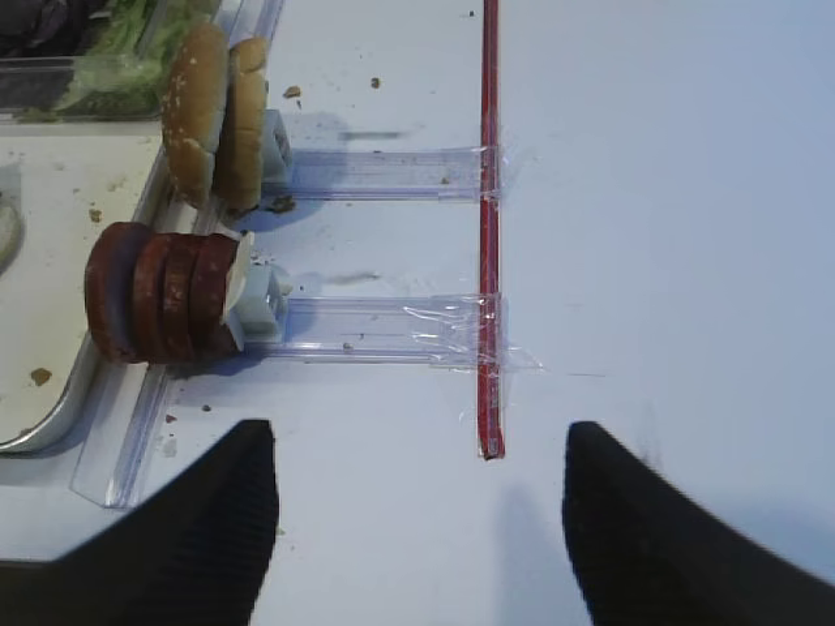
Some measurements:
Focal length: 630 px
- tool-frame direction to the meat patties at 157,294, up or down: down
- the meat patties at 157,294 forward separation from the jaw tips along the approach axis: 0.142m
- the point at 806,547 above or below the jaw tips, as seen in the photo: below
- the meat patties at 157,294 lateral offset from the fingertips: 0.106m to the left
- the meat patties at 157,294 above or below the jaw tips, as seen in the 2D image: above
